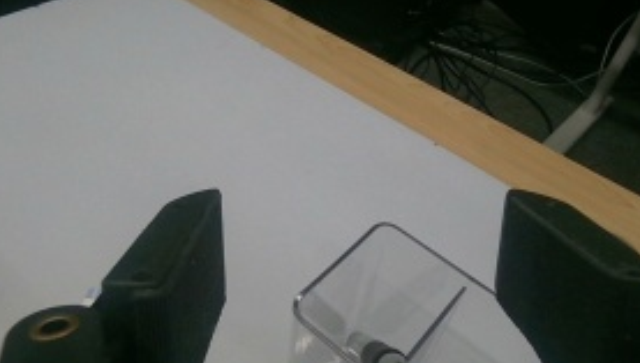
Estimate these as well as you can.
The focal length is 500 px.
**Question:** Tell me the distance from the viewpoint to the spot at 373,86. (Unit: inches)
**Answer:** 19.5 in.

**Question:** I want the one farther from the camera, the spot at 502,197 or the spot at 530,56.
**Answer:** The spot at 530,56.

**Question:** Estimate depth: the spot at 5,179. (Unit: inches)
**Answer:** 13.2 in.

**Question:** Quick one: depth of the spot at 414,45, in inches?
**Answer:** 73.1 in.

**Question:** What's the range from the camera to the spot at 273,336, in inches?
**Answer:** 11.0 in.

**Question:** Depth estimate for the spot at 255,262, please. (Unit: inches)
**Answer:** 12.4 in.

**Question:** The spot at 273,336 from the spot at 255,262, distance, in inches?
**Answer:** 2.1 in.

